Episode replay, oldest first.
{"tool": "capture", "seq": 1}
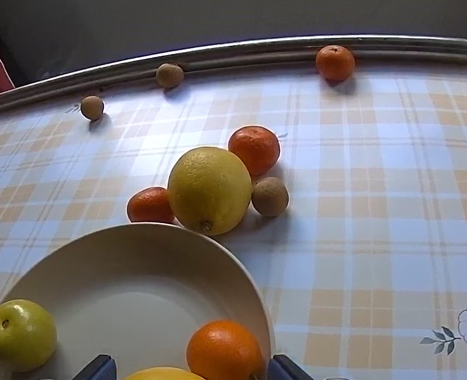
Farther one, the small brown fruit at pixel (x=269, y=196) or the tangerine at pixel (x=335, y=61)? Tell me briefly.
The farther one is the tangerine.
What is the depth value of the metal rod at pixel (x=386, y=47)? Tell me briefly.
Looks like 389 millimeters.
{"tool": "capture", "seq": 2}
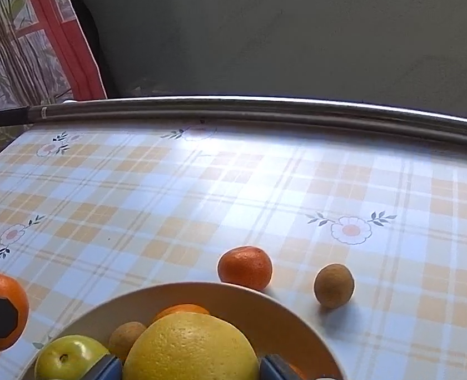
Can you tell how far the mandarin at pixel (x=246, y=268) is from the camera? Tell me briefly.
Somewhere near 255 millimeters.
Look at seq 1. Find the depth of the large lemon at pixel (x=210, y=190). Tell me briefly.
The depth is 251 millimeters.
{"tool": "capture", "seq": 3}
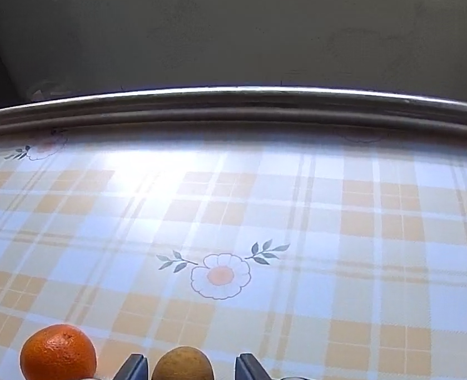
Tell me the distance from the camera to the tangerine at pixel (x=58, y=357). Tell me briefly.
Close to 150 millimeters.
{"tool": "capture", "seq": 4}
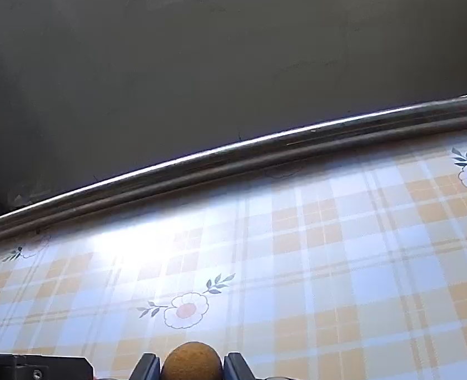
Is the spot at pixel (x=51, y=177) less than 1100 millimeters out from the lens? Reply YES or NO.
NO.
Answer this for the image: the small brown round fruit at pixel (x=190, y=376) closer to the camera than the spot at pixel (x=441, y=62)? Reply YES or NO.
YES.
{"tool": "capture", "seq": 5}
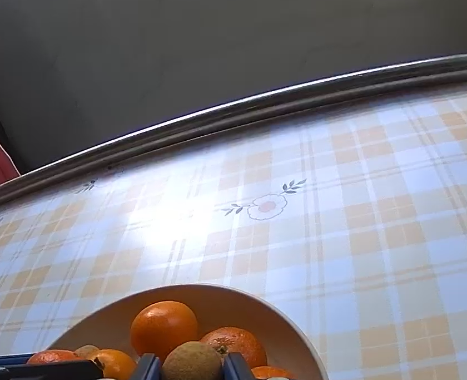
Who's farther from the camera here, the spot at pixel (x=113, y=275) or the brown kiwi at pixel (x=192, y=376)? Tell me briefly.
I'd go with the spot at pixel (x=113, y=275).
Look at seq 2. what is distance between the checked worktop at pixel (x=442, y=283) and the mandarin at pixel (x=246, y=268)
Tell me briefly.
Somewhere around 133 millimeters.
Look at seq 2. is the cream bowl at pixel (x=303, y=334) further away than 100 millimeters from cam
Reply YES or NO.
YES.
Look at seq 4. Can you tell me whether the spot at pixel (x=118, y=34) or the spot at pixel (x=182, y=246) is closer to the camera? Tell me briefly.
That's the spot at pixel (x=182, y=246).
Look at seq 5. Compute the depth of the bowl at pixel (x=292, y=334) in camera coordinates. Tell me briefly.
The bowl at pixel (x=292, y=334) sits about 186 millimeters away.
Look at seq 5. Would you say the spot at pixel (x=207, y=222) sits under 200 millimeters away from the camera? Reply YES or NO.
NO.
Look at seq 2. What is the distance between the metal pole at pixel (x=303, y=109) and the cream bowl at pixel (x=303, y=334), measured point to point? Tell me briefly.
I'd say 275 millimeters.
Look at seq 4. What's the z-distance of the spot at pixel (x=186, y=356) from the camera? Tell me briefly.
That's 124 millimeters.
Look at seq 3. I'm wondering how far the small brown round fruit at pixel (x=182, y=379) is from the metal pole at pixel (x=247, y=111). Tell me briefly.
212 millimeters or so.
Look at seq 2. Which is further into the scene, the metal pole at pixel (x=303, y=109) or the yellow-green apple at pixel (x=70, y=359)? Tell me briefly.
Probably the metal pole.
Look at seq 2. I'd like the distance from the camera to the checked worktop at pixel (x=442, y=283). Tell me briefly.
Approximately 247 millimeters.
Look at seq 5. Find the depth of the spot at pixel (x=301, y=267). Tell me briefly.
Roughly 254 millimeters.
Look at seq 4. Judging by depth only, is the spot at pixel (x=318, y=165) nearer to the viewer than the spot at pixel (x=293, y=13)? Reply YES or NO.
YES.
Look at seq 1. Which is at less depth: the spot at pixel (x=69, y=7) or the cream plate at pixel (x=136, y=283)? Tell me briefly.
The cream plate at pixel (x=136, y=283) is the nearer one.
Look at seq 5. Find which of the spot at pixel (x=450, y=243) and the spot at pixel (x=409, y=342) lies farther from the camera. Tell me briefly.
The spot at pixel (x=450, y=243).
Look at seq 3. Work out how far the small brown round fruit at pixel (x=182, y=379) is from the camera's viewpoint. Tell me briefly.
It's roughly 144 millimeters from the lens.
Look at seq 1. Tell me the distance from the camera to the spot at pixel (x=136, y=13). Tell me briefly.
Estimated at 1414 millimeters.
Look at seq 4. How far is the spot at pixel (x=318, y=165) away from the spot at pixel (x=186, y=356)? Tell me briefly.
~250 millimeters
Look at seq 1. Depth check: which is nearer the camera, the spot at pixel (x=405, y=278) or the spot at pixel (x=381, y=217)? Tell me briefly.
The spot at pixel (x=405, y=278), it seems.
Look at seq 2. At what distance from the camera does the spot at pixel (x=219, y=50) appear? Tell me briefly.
Maybe 1516 millimeters.
